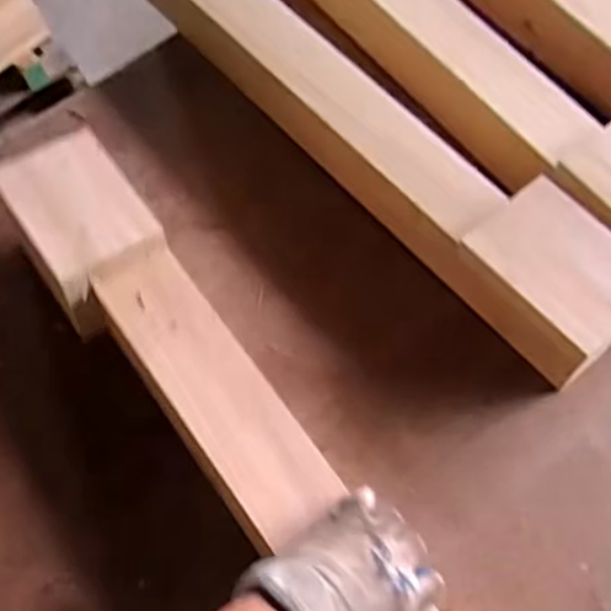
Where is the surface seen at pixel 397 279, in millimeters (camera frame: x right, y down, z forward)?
(98, -26, 789)

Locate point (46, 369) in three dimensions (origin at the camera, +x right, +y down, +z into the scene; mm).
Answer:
(-266, 67, 752)

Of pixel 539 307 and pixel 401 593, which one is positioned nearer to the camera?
pixel 401 593

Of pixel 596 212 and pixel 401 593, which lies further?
pixel 596 212

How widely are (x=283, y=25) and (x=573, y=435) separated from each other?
55.9 cm

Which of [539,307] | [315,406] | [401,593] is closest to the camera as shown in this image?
[401,593]

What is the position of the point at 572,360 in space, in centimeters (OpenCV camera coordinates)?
(23.2, 4.9, 63.8)

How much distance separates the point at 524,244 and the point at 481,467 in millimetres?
210

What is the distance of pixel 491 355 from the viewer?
732 millimetres

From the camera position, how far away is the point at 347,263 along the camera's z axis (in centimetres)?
80.8

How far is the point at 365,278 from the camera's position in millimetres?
796

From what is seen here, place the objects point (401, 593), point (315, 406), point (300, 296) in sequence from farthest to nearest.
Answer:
1. point (300, 296)
2. point (315, 406)
3. point (401, 593)

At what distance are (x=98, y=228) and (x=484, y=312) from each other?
0.382m

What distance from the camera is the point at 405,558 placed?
530 millimetres

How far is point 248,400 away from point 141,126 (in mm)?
408

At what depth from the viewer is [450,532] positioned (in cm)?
65.0

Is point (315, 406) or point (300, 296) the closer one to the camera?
point (315, 406)

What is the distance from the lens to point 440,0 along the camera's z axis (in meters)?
0.868

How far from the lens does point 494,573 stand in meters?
0.630

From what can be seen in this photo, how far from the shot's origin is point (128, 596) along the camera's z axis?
0.646m

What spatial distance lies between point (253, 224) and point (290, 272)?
74 millimetres

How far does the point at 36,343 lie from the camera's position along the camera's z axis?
29.99 inches

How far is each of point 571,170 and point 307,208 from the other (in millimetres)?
280
